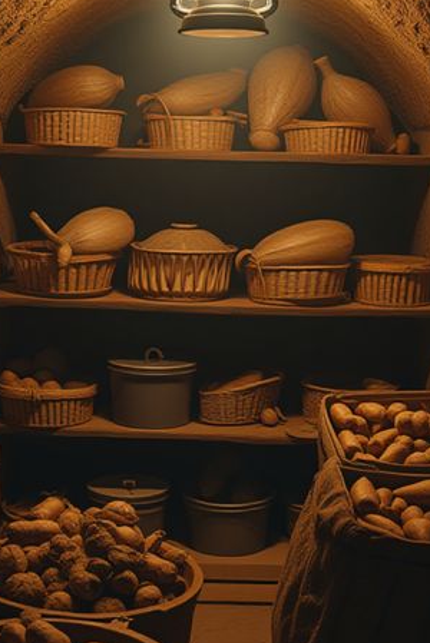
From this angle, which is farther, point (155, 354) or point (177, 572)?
point (155, 354)

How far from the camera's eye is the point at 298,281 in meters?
4.44

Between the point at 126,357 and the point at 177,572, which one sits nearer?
the point at 177,572

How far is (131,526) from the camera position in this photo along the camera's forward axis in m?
3.76

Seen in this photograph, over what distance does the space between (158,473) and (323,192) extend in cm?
144

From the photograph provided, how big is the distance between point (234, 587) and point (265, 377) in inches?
34.3

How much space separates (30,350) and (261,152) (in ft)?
4.59

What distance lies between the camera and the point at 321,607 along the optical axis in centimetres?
291

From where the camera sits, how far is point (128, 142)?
4983mm

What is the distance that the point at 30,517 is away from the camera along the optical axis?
12.6 feet

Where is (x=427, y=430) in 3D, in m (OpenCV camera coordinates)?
(0.67, 0.34, 3.60)

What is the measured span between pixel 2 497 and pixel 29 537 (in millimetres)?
1021

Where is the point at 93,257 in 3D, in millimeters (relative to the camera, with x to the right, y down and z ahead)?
(-472, -252, 4498)

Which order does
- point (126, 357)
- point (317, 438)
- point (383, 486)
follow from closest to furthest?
point (383, 486) < point (317, 438) < point (126, 357)

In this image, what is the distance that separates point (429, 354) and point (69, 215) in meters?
1.67

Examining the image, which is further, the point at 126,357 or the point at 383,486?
the point at 126,357

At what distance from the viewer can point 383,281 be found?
4486 millimetres

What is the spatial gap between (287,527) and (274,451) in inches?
17.2

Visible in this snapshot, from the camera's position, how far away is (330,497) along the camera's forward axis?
300 cm

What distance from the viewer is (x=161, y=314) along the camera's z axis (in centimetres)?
510

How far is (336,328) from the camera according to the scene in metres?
5.11

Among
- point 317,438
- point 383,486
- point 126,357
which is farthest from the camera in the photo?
point 126,357

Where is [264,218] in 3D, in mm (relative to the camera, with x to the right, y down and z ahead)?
(219, -456, 5086)
